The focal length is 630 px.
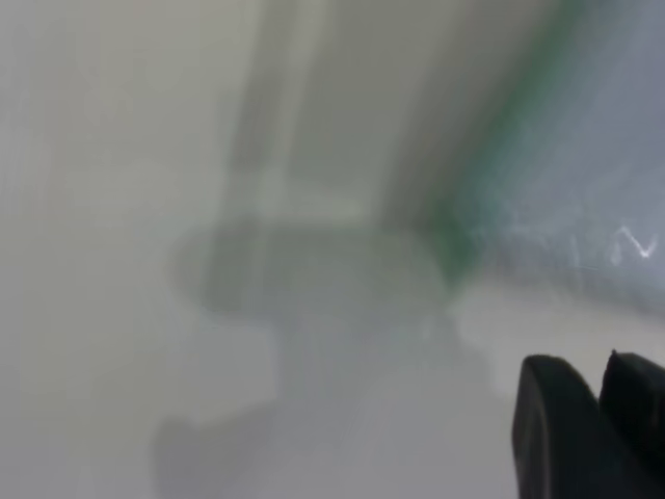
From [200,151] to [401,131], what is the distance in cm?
6.9

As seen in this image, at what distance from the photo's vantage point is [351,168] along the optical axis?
21.7cm

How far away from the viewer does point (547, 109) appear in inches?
8.67

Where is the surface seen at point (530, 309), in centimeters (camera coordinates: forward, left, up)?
(22.1, -6.6, -1.8)

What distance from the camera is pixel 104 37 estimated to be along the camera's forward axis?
0.702ft

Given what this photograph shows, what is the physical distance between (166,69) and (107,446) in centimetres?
12.9

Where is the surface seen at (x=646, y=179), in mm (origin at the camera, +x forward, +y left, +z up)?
(222, -106, 27)

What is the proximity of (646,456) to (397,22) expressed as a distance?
0.532 feet

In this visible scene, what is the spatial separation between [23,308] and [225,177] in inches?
3.15

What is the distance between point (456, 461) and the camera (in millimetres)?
222

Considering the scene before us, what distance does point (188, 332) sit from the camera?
0.22 meters

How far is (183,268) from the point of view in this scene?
21.7 centimetres

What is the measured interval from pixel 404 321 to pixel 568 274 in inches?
2.33

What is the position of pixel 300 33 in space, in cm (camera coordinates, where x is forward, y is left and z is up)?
(21.5, 1.3, 7.5)

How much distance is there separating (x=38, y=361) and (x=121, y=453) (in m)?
0.04

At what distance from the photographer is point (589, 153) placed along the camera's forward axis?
8.69 inches

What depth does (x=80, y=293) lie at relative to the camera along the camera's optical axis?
215 mm

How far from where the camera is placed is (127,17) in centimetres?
21.4
